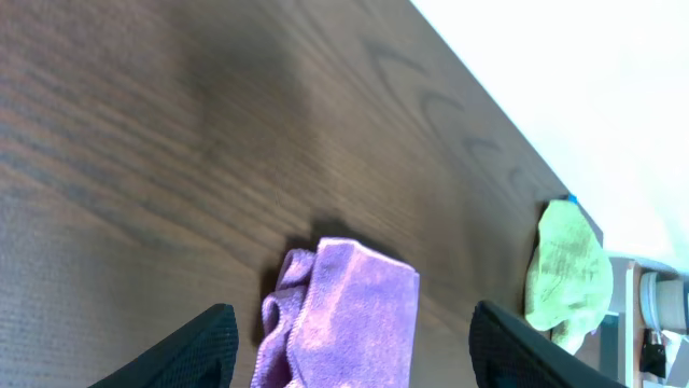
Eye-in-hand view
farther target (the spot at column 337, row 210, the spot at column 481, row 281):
spot at column 481, row 281
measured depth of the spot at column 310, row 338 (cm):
24.3
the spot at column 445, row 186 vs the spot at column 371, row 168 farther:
spot at column 445, row 186
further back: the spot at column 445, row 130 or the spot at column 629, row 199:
spot at column 629, row 199
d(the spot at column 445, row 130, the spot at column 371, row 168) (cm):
14.6
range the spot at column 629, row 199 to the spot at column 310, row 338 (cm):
84.3
